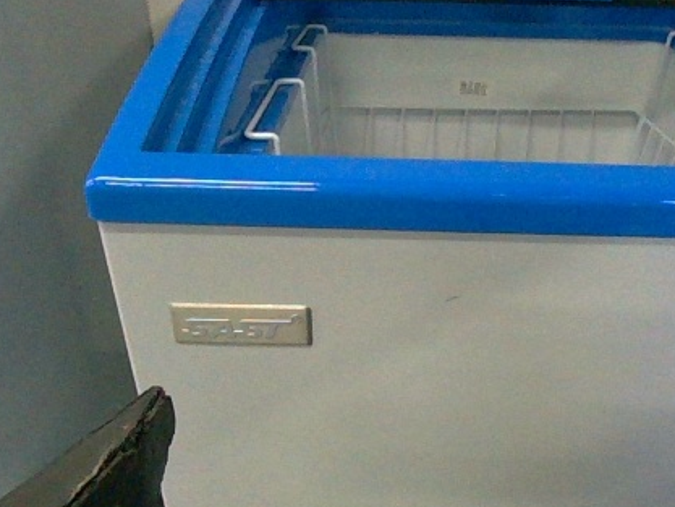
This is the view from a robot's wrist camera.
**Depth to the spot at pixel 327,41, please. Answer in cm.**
About 74.4 cm from the camera.

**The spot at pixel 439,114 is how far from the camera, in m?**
Its depth is about 0.781 m.

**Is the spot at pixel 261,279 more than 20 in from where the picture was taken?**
No

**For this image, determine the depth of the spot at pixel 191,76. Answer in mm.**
About 381 mm from the camera.

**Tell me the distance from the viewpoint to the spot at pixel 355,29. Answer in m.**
Looks like 0.737 m.

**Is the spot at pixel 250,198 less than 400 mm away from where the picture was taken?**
Yes

